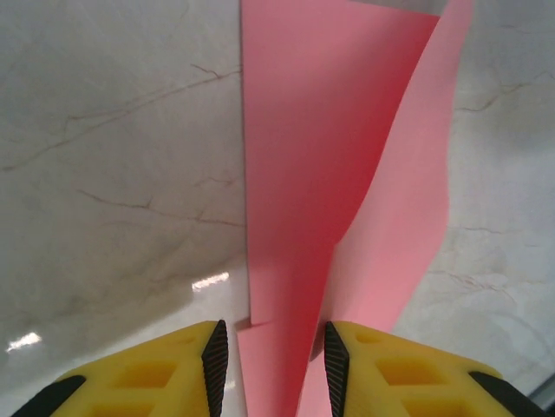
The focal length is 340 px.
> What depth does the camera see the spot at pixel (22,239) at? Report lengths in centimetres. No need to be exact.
8 centimetres
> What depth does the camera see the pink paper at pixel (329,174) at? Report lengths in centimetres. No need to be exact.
12 centimetres
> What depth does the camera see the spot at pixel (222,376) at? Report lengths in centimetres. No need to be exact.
9 centimetres
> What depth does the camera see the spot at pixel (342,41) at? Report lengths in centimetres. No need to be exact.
11 centimetres
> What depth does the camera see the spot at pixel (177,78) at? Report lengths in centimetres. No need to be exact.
9 centimetres
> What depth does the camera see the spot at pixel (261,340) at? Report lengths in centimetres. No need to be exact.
12 centimetres
